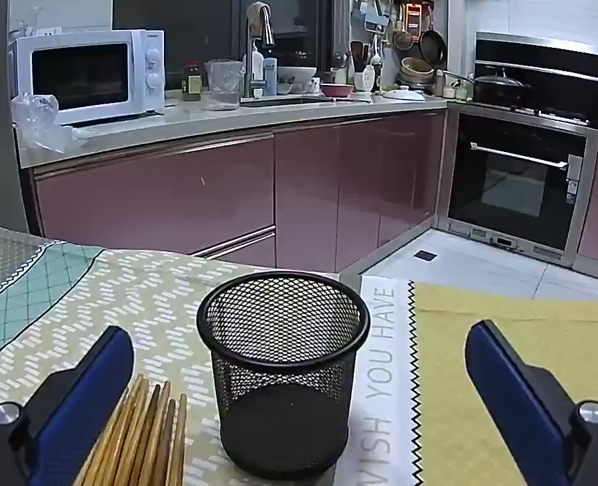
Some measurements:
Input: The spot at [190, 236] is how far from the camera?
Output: About 1103 mm.
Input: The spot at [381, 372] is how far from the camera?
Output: About 301 mm.
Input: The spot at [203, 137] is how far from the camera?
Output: About 1041 mm.
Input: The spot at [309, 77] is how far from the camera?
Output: About 1968 mm.
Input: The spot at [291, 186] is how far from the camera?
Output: About 1360 mm.
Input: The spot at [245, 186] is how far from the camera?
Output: About 1200 mm.
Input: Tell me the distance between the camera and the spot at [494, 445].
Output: About 226 mm.
